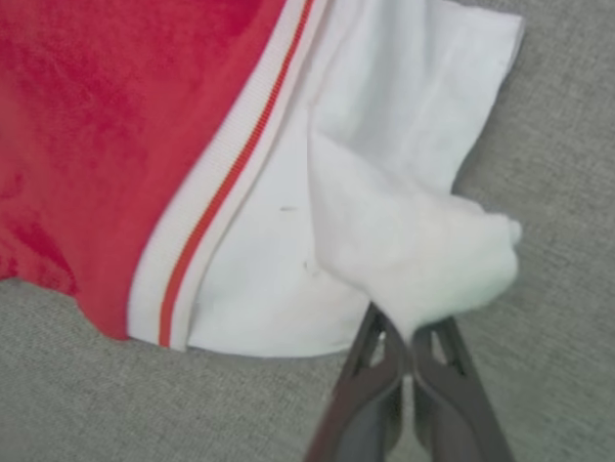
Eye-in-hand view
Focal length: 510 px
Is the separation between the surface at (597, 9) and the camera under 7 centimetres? No.
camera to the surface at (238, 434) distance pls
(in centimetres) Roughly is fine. The depth is 15 centimetres.
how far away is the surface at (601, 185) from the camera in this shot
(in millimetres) Maybe 136 millimetres.
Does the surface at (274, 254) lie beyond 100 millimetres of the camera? Yes.
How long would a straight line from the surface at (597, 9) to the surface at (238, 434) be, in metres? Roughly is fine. Best guess: 0.17 metres.
